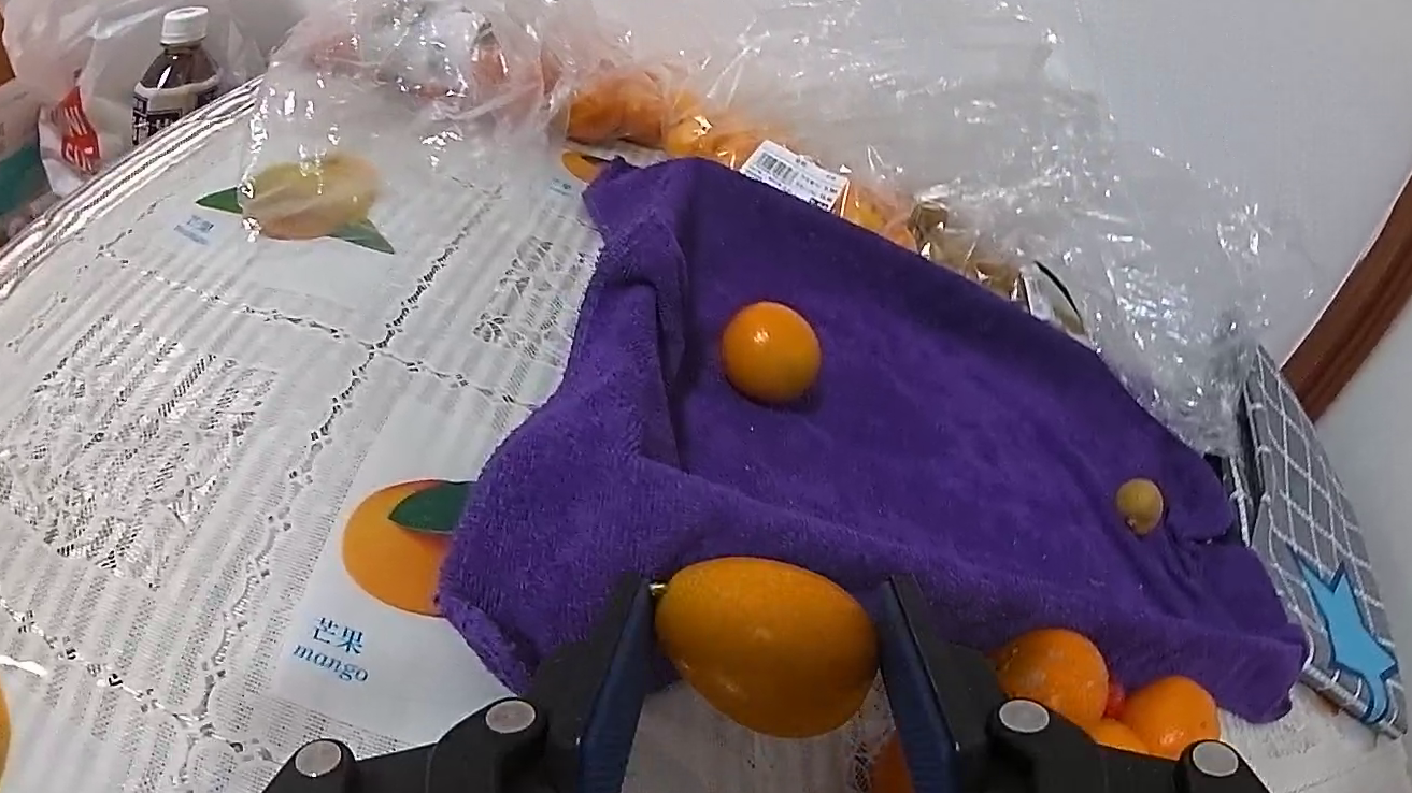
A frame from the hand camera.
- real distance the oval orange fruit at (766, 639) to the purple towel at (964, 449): 7.6 inches
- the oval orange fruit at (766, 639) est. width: 1.6 inches
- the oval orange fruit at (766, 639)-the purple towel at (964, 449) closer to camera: The oval orange fruit
